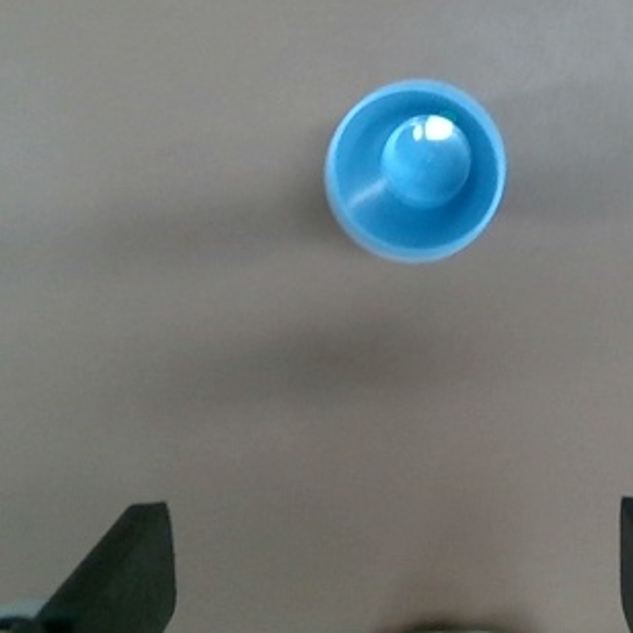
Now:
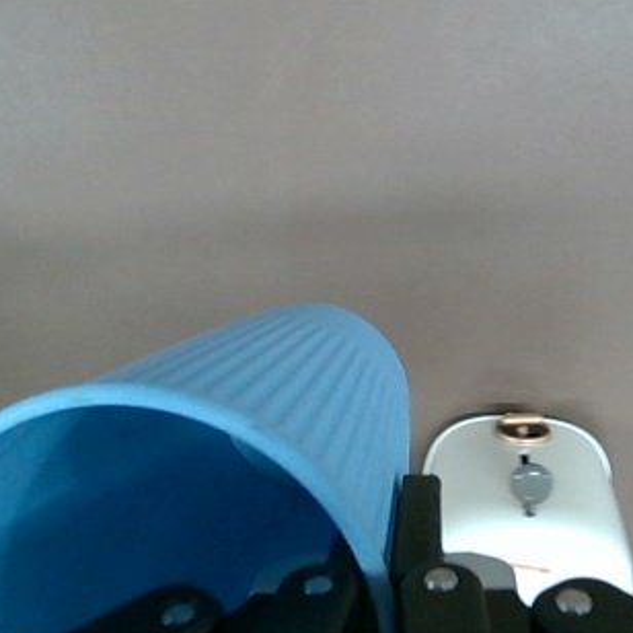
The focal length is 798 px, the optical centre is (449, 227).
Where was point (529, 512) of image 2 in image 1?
out of view
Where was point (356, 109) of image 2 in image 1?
[235, 303]
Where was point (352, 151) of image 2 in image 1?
[235, 349]
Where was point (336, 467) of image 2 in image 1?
moved
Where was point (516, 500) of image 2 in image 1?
out of view
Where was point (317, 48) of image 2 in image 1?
[185, 237]
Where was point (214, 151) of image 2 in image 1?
[78, 358]
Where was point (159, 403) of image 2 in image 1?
out of view
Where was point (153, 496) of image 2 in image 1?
out of view
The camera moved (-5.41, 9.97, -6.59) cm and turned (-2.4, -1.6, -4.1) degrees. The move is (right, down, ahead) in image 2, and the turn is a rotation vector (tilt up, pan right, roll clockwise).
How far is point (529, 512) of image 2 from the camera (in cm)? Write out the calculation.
Match in image 1: out of view, so can't triangulate
Depth by eye ≈ 45.0 cm
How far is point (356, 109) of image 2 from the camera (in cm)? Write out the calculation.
Match in image 1: (235, 303)
Lens distortion: small
Corrected for the turn = (235, 303) rotated by (2.4, 1.6, 4.1) degrees = (256, 254)
Shift in y = 254 - 109 = 145 px
Pixels from centre = 254 - 227 = 27 px
Depth = (focal length × move down - pixels from centre × move ahead) / shift = (798 × 9.97 - 27 × (-6.59)) / 145 = (7956.06 - (-177.93)) / 145 = 8133.99 / 145 = 56.1 cm
